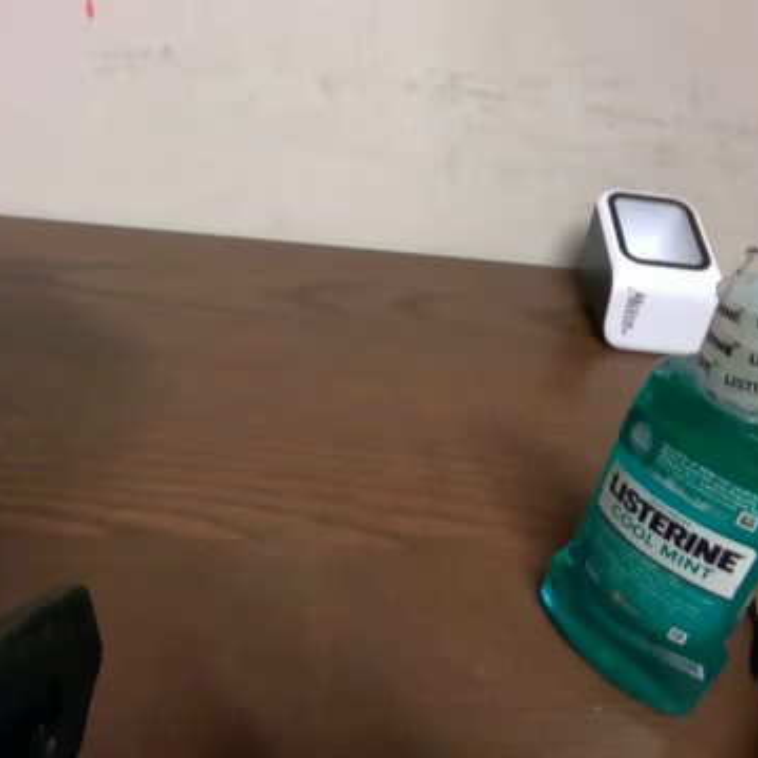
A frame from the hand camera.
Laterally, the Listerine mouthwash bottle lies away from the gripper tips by 9 cm right.
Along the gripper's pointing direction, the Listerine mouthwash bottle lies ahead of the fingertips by 11 cm.
